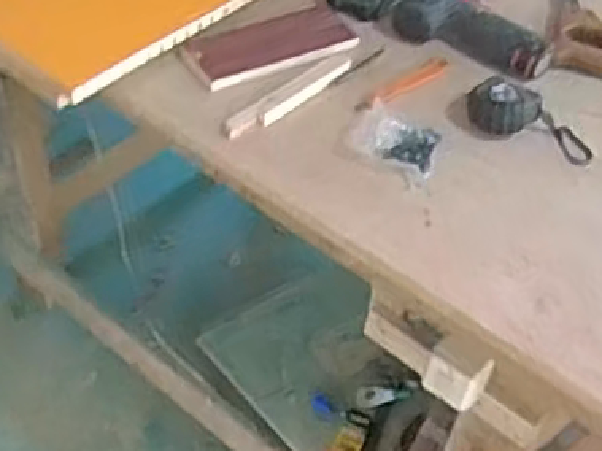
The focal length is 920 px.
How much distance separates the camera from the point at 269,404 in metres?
1.476

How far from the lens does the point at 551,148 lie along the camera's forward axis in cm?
101.9

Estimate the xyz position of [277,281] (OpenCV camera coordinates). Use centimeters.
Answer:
(-4.9, 11.6, 190.2)

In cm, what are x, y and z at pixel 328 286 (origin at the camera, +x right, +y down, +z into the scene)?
(4.9, 11.2, 168.8)

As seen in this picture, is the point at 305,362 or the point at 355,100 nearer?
the point at 355,100

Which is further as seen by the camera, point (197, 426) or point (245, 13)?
point (197, 426)

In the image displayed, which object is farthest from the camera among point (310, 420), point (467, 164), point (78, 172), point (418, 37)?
point (78, 172)

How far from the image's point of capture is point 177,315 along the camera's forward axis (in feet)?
6.187

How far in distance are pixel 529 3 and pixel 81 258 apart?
905mm

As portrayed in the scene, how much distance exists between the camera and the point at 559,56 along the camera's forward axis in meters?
1.123

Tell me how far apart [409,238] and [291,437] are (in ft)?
1.965

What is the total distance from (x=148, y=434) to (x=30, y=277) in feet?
1.200

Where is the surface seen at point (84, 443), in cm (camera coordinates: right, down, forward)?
(-38.8, 39.2, 163.2)

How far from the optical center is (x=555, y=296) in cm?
88.4

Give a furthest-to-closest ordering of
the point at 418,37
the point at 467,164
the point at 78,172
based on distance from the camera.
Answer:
the point at 78,172 → the point at 418,37 → the point at 467,164

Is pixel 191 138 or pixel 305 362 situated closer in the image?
pixel 191 138

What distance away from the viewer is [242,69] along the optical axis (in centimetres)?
107.3

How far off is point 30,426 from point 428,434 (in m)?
0.717

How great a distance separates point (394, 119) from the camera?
100.4 cm

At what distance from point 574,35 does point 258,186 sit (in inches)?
18.01

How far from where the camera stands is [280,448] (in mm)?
1455

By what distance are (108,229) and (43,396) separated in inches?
13.19

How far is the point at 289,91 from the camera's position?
1.048 m
